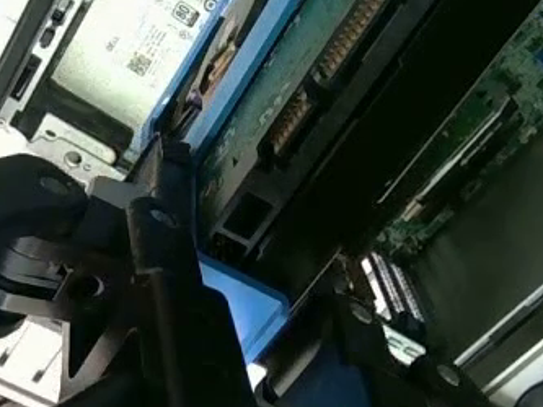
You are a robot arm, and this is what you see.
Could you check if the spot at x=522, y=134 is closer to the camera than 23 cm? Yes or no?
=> No.
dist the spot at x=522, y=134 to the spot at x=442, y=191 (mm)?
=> 71 mm.
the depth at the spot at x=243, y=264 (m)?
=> 0.135 m.
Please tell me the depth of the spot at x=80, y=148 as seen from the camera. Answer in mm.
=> 337 mm.
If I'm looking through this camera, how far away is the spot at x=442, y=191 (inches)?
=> 21.3 in.
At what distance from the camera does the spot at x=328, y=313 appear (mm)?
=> 125 mm.
